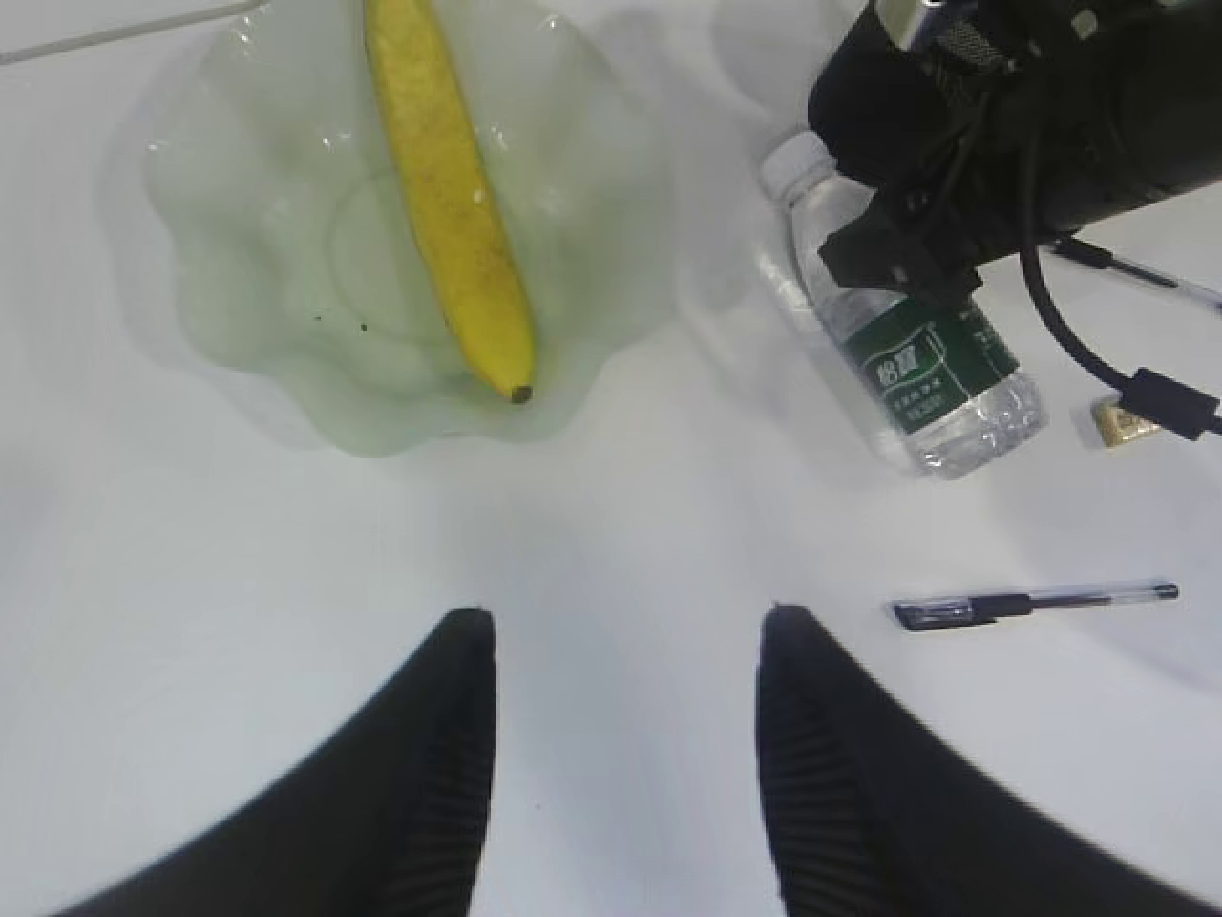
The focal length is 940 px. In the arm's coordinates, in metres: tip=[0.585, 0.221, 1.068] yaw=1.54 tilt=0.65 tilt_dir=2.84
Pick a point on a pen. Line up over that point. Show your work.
Pen: pixel (1032, 604)
Going straight down, the gripper lands at: (479, 674)
Error right in the picture ≈ 0.262 m
Error up in the picture ≈ 0.035 m
Picture right, in the arm's axes = (cos(yaw), sin(yaw)) = (cos(1.54), sin(1.54)) = (0.031, 1.000)
Picture up, in the arm's axes = (-sin(yaw), cos(yaw)) = (-1.000, 0.031)
Move = error right * picture right + error up * picture up = 0.262 * (0.031, 1.000) + 0.035 * (-1.000, 0.031) = (-0.027, 0.263) m
Target = tip + move = (0.585, 0.221) + (-0.027, 0.263) = (0.558, 0.484) m
Distance to move = sqrt((-0.027)^2 + 0.263^2) = 0.264 m
Already lined up (within 0.02 m)? 0.264 >= 0.02, so no
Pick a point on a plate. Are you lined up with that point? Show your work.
Plate: pixel (249, 268)
Going straight down, the gripper lands at: (479, 674)
Error right in the picture ≈ -0.106 m
Error up in the picture ≈ 0.167 m
Picture right, in the arm's axes = (cos(yaw), sin(yaw)) = (cos(1.54), sin(1.54)) = (0.031, 1.000)
Picture up, in the arm's axes = (-sin(yaw), cos(yaw)) = (-1.000, 0.031)
Move = error right * picture right + error up * picture up = -0.106 * (0.031, 1.000) + 0.167 * (-1.000, 0.031) = (-0.170, -0.101) m
Target = tip + move = (0.585, 0.221) + (-0.170, -0.101) = (0.415, 0.120) m
Distance to move = sqrt((-0.170)^2 + (-0.101)^2) = 0.198 m
Lined up (within 0.02 m)? 0.198 >= 0.02, so no
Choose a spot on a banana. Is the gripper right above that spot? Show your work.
Banana: pixel (451, 191)
Going straight down, the gripper lands at: (479, 674)
Error right in the picture ≈ -0.023 m
Error up in the picture ≈ 0.205 m
Picture right, in the arm's axes = (cos(yaw), sin(yaw)) = (cos(1.54), sin(1.54)) = (0.031, 1.000)
Picture up, in the arm's axes = (-sin(yaw), cos(yaw)) = (-1.000, 0.031)
Move = error right * picture right + error up * picture up = -0.023 * (0.031, 1.000) + 0.205 * (-1.000, 0.031) = (-0.206, -0.017) m
Target = tip + move = (0.585, 0.221) + (-0.206, -0.017) = (0.379, 0.204) m
Distance to move = sqrt((-0.206)^2 + (-0.017)^2) = 0.207 m
Lined up (within 0.02 m)? 0.207 >= 0.02, so no
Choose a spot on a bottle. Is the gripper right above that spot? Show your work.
Bottle: pixel (919, 354)
Going straight down, the gripper lands at: (479, 674)
Error right in the picture ≈ 0.187 m
Error up in the picture ≈ 0.140 m
Picture right, in the arm's axes = (cos(yaw), sin(yaw)) = (cos(1.54), sin(1.54)) = (0.031, 1.000)
Picture up, in the arm's axes = (-sin(yaw), cos(yaw)) = (-1.000, 0.031)
Move = error right * picture right + error up * picture up = 0.187 * (0.031, 1.000) + 0.140 * (-1.000, 0.031) = (-0.134, 0.191) m
Target = tip + move = (0.585, 0.221) + (-0.134, 0.191) = (0.451, 0.412) m
Distance to move = sqrt((-0.134)^2 + 0.191^2) = 0.233 m
Lined up (within 0.02 m)? 0.233 >= 0.02, so no
